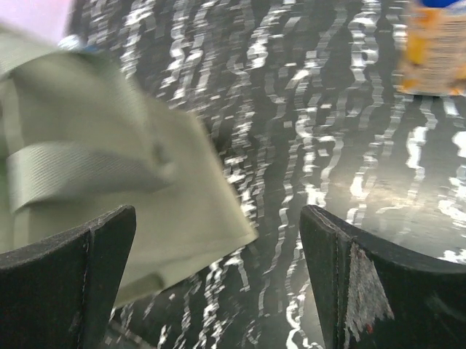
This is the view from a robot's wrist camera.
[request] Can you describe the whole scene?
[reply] A dark surface with light wavy streaks fills most of the view, and a folded grey-green item that looks like fabric lies across the left side. A yellow-orange and blue object is partly visible in the top right corner, and something pale pink shows at the top left. Two black gripper fingers reach in from the bottom corners.
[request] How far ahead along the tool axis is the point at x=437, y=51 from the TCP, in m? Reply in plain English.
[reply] Close to 0.160 meters.
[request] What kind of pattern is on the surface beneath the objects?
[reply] Wavy, broken light lines on a dark background
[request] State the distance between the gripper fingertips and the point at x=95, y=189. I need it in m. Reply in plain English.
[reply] Close to 0.129 meters.
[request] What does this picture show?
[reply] It shows a crumpled grey-green cloth-like item on a dark patterned surface, with two dark gripper fingers in front and part of a yellow-orange and blue object at the top right.
